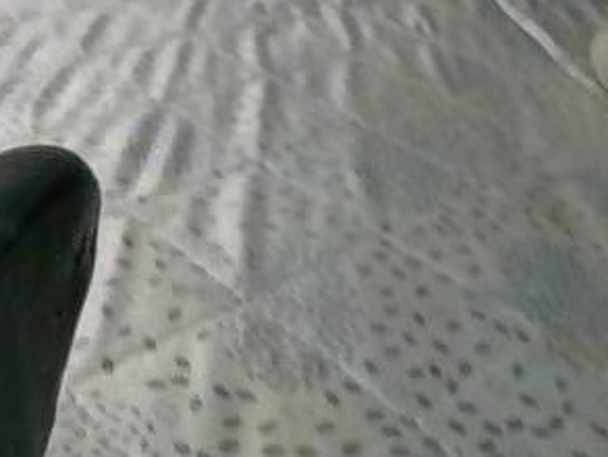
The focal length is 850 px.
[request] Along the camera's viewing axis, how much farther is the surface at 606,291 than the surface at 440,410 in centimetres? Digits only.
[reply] 8.9
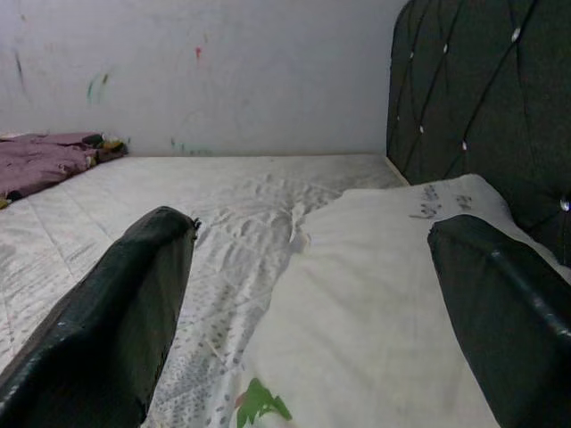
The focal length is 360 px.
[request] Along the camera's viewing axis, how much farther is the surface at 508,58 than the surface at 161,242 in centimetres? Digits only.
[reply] 43.9
